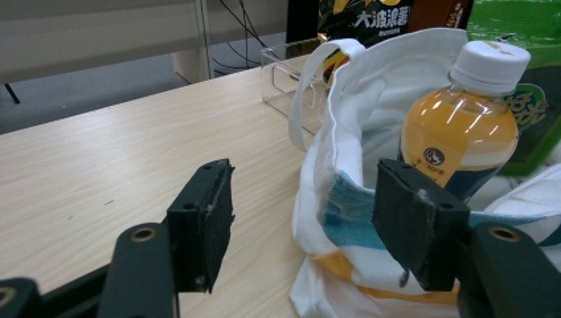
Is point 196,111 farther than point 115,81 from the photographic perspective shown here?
No

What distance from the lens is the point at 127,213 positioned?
0.269m

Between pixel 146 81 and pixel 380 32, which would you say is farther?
pixel 146 81

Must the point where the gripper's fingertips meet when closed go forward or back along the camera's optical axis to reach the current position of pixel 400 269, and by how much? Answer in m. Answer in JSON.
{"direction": "forward", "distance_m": 0.039}

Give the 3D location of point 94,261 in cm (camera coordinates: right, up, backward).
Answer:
(-15.0, -8.2, -23.0)

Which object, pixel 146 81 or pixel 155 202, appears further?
pixel 146 81

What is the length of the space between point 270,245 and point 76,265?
156 millimetres

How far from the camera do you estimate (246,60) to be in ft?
7.172

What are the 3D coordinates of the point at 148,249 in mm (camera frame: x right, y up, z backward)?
(-27, -18, -59)

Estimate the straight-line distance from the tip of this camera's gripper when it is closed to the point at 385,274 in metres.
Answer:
0.082

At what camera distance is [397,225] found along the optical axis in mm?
86

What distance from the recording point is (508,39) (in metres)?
0.193

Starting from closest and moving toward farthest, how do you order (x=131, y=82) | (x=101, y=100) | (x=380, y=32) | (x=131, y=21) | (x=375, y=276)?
(x=375, y=276)
(x=380, y=32)
(x=131, y=21)
(x=101, y=100)
(x=131, y=82)

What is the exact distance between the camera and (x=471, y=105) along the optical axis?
0.504ft

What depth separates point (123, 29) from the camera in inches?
52.10

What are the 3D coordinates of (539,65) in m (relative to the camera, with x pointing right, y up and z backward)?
(0.176, 0.064, -0.195)

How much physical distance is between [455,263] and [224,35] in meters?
1.758

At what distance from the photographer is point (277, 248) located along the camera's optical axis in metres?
0.245

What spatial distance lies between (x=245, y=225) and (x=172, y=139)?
6.66 inches

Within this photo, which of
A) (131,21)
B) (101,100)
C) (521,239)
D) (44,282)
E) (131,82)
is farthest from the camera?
(131,82)

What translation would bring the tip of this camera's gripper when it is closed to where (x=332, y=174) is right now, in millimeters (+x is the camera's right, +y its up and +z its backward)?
(15, 1, -20)

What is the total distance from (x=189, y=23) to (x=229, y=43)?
69.0cm

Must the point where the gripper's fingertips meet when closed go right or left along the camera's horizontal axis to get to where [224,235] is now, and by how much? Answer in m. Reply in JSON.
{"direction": "left", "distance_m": 0.026}

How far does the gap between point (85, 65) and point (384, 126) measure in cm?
146.8

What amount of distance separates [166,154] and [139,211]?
8.9 centimetres

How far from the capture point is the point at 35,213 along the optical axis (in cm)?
26.6

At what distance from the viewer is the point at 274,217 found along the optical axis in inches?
10.68
